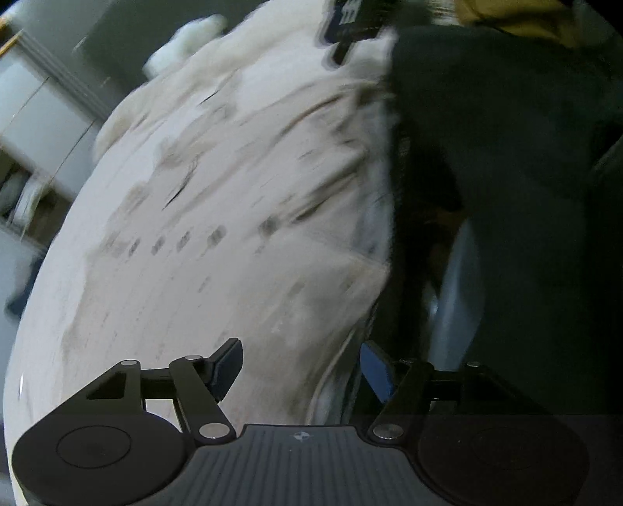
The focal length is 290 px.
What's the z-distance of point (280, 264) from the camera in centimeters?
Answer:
26.6cm.
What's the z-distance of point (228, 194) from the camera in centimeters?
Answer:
37.1cm.
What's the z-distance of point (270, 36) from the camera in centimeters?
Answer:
57.5cm.
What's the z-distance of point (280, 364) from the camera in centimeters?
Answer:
21.5cm.
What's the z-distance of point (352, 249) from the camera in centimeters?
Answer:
24.3cm.
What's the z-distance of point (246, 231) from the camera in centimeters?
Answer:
31.4cm.
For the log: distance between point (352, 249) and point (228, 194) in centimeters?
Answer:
20.7cm.
